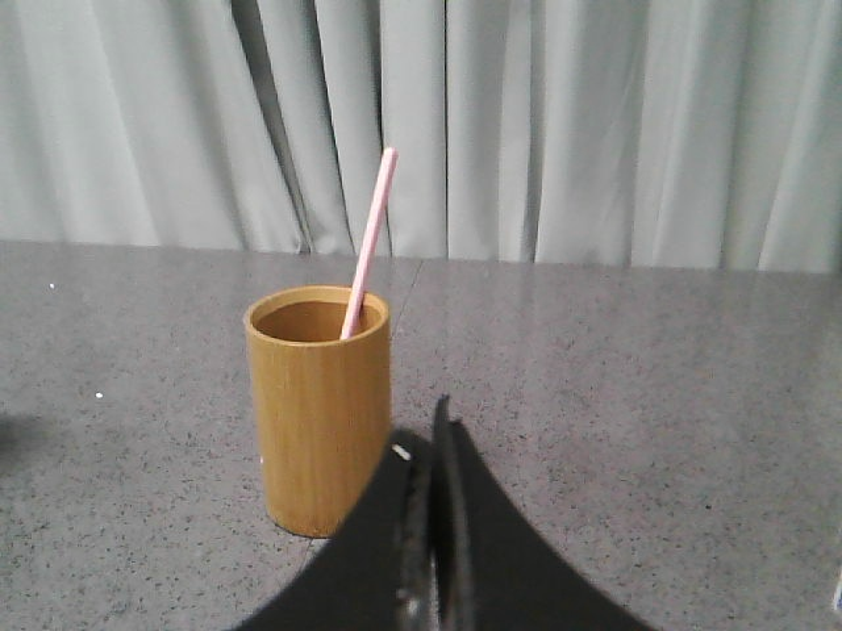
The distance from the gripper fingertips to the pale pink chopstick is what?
The gap between the jaw tips and the pale pink chopstick is about 0.268 m.

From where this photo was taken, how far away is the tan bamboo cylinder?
The camera depth at the tan bamboo cylinder is 0.347 m.

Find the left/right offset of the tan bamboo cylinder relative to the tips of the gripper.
The lateral shift required before the jaws line up with the tan bamboo cylinder is 0.057 m to the left.

